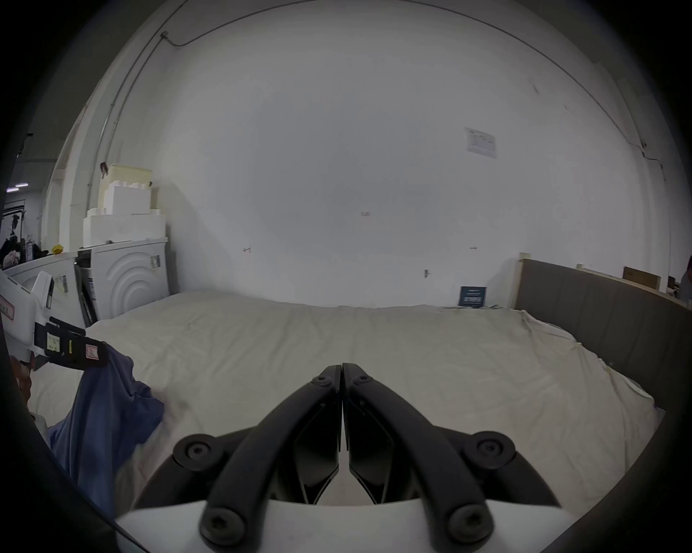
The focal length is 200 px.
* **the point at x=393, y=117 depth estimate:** 87.2 cm
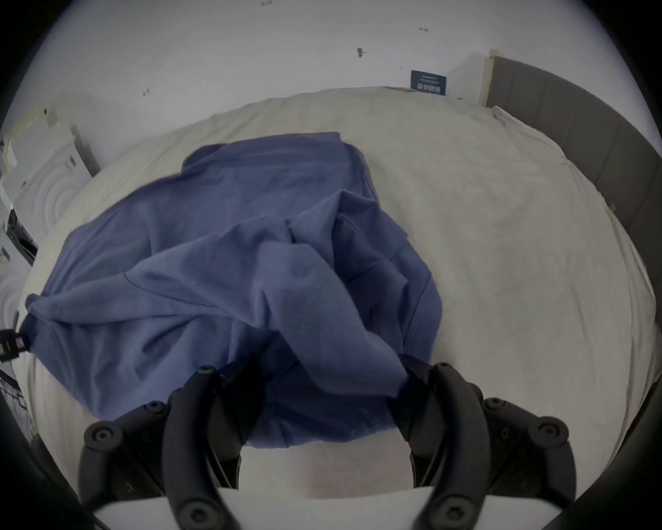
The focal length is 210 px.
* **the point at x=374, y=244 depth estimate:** 14.4 cm
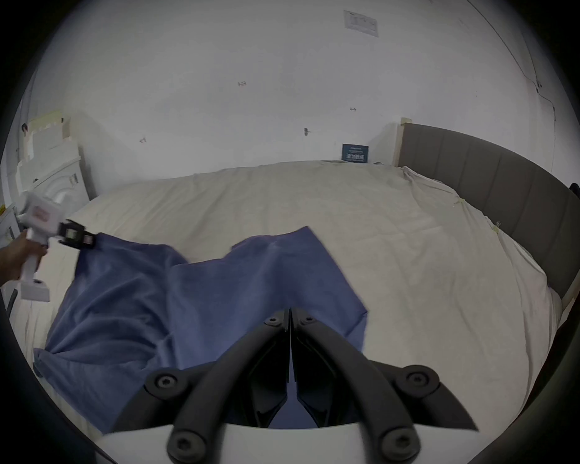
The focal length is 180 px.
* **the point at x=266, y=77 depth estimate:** 67.3 cm
